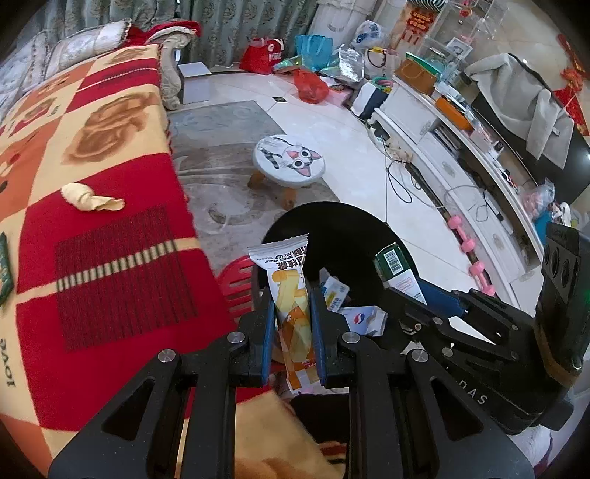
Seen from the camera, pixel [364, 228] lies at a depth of 29.8 centimetres.
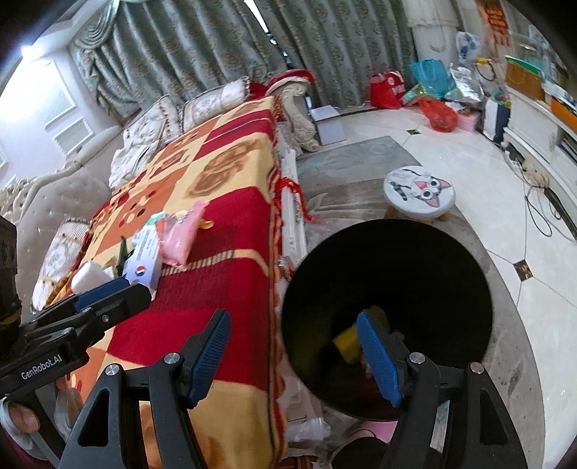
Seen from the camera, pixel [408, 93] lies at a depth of 128.8 centimetres.
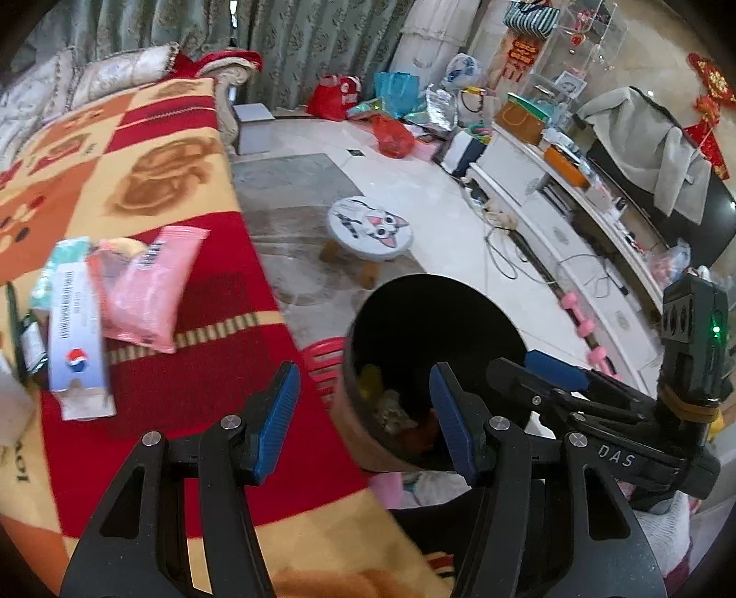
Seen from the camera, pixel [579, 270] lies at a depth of 109.6 centimetres.
